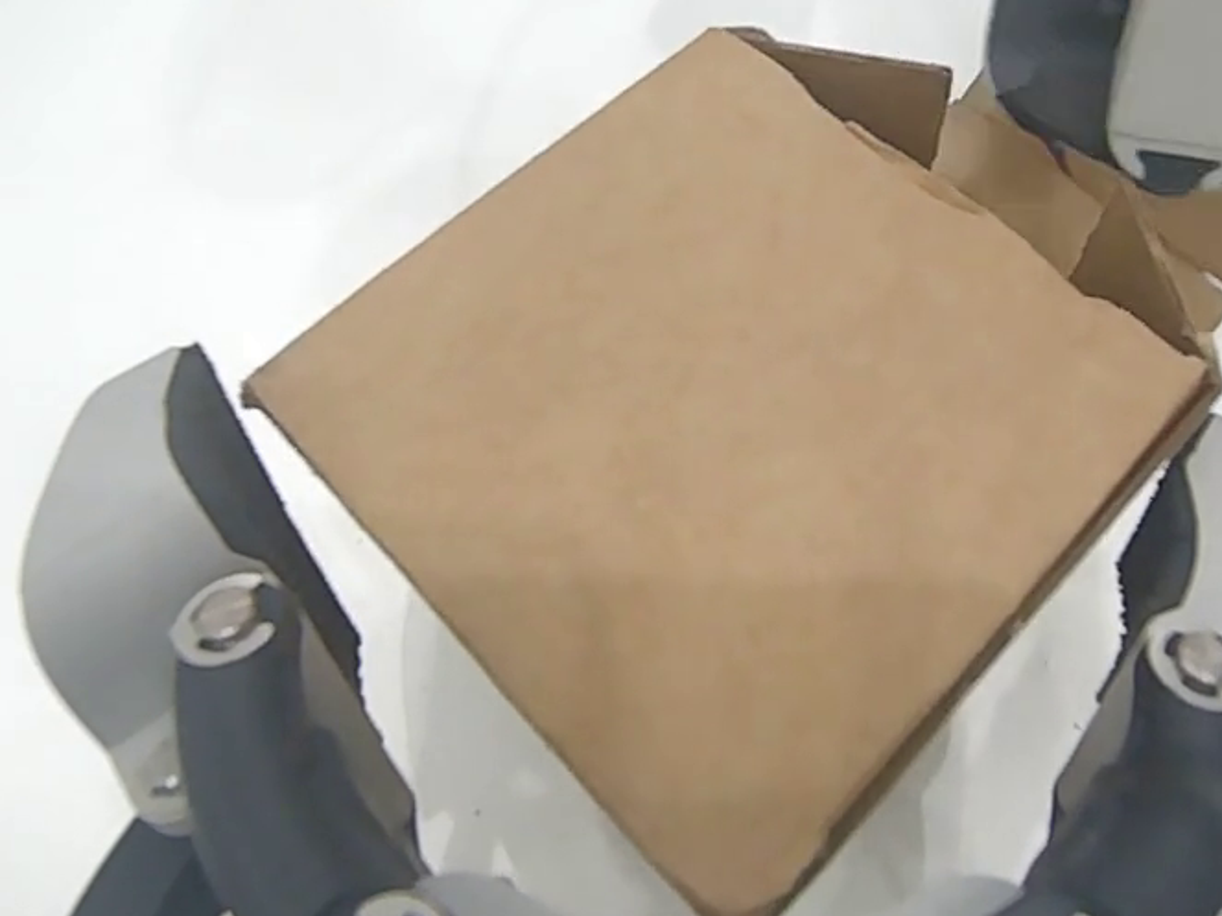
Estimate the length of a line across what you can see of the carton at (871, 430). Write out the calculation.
Real size ≈ 8.3 cm
Edges: (595, 115), (1033, 615)
Size in pixels = √((1033 − 595)² + (615 − 115)²) = 665 px
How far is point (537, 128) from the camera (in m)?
0.224
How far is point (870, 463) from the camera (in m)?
0.096
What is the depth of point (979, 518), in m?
0.094
